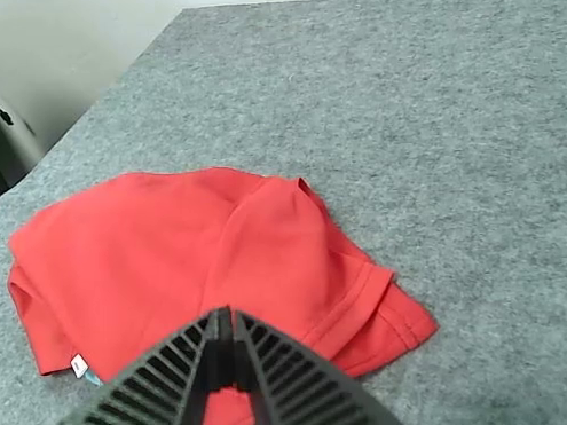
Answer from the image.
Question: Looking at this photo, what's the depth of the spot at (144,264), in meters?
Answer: That's 0.276 meters.

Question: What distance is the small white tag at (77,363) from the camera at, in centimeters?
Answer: Estimated at 28.0 centimeters.

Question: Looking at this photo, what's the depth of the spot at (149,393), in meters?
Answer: 0.096 meters, roughly.

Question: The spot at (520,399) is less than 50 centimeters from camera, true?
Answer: yep

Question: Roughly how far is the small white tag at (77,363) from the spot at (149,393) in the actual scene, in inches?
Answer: Close to 8.3 inches.

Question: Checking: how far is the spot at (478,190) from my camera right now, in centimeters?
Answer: I'd say 30.7 centimeters.

